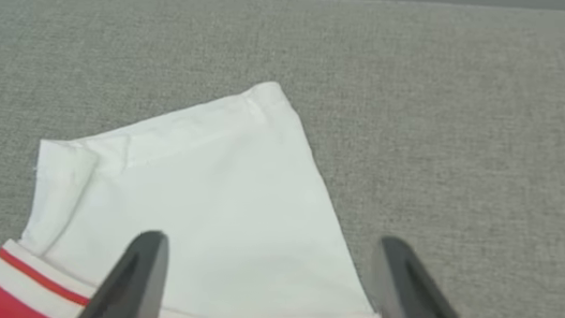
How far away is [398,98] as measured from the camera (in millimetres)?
248

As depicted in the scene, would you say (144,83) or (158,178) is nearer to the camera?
(158,178)

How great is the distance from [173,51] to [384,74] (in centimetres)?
10.7

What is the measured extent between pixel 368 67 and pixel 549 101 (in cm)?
8.4

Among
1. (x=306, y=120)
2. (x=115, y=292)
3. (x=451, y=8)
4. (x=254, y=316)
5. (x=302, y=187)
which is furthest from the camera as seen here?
(x=451, y=8)

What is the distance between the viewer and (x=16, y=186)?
0.769ft

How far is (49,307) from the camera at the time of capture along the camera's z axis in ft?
0.63

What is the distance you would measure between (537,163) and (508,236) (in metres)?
0.04

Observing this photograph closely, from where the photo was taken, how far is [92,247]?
0.693ft

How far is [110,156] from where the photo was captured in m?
0.24

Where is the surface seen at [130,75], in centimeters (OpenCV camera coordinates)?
(-7.6, -4.1, 26.8)

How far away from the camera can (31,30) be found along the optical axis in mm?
294

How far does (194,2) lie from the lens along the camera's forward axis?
0.977ft

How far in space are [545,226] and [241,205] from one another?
0.403 ft

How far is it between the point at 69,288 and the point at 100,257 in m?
0.02

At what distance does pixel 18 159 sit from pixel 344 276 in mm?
159

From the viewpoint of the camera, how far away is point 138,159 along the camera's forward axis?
235 millimetres

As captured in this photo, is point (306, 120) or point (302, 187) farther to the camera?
point (306, 120)

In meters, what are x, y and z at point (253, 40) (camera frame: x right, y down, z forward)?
(-0.015, -0.060, 0.276)

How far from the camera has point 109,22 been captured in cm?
29.4

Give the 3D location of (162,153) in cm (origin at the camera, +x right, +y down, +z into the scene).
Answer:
(-5.4, -0.3, 23.6)

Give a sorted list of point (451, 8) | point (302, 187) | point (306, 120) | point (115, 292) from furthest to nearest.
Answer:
point (451, 8)
point (306, 120)
point (302, 187)
point (115, 292)

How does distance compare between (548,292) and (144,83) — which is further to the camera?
(144,83)
